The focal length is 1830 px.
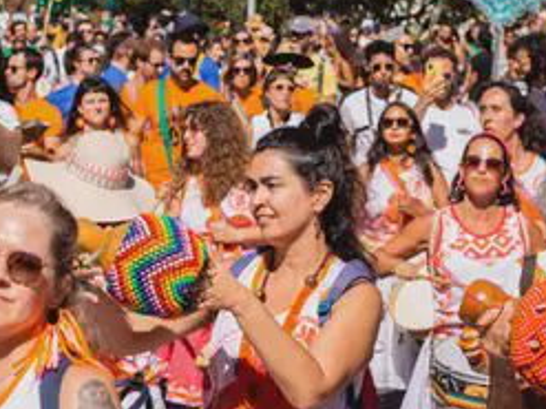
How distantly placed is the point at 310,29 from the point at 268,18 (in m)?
27.0

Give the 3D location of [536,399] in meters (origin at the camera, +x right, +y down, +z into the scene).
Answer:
(0.63, 0.47, 4.52)

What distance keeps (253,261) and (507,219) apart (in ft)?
8.22

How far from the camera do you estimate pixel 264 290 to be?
4988 millimetres

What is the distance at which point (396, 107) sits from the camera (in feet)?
30.6

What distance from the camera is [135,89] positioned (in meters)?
14.1

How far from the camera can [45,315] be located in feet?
12.1

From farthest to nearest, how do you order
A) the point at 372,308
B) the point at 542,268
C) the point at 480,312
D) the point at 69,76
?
the point at 69,76
the point at 542,268
the point at 372,308
the point at 480,312

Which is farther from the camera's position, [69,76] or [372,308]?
[69,76]

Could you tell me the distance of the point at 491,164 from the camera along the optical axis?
7.36 meters

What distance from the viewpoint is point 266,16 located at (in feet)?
168

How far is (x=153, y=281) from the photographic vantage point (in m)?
3.79

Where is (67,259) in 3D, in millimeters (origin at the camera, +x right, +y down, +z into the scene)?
(-423, 115, 3770)

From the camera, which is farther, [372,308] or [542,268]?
[542,268]

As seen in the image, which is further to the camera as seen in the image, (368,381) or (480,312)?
(368,381)

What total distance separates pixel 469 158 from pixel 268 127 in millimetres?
5112

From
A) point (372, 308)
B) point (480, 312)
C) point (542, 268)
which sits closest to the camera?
point (480, 312)

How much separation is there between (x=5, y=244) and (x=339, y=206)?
151cm

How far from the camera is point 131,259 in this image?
150 inches

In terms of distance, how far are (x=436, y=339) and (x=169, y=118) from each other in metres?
5.36

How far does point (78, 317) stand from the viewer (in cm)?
379

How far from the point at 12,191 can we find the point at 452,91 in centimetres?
807

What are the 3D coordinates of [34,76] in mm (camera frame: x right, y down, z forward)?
(-1784, -962, 13642)
